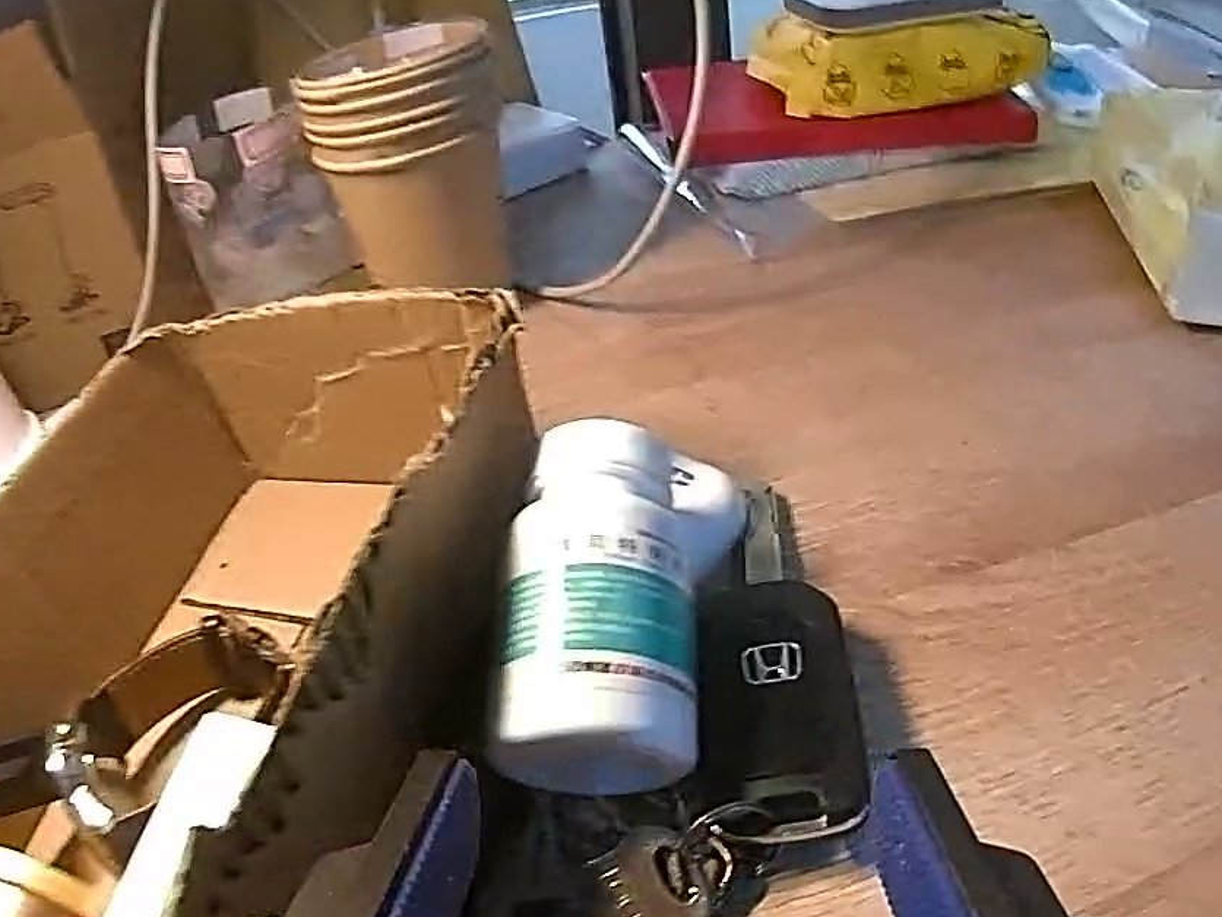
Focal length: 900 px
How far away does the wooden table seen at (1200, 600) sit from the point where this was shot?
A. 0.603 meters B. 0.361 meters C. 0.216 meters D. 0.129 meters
C
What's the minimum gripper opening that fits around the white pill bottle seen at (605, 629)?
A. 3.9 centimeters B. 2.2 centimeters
A
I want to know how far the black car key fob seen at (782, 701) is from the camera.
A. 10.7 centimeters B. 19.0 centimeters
B
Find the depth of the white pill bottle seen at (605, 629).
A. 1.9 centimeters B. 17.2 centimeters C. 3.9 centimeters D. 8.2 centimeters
B
